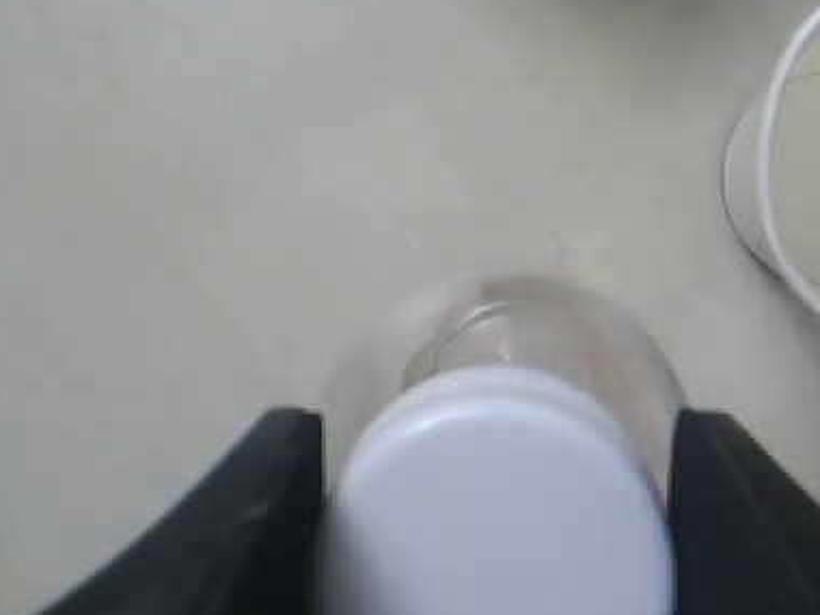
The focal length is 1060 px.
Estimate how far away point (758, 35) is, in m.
0.266
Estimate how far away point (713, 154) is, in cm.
26.6
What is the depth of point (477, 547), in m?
0.087
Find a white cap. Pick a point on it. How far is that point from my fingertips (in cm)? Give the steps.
Where the fingertips would meet: pixel (501, 484), depth: about 12.0 cm
White cap: pixel (462, 613), depth: about 7.7 cm
Ahead = object depth - fingertip depth = 7.7 - 12.0 = -4.3 cm
Right of the fingertips: about -0.3 cm
Down from the fingertips: about -0.2 cm
Straight-line distance = sqrt(ahead^2 + right^2 + down^2) = sqrt((-4.3)^2 + (-0.3)^2 + (-0.2)^2) = 4.3 cm
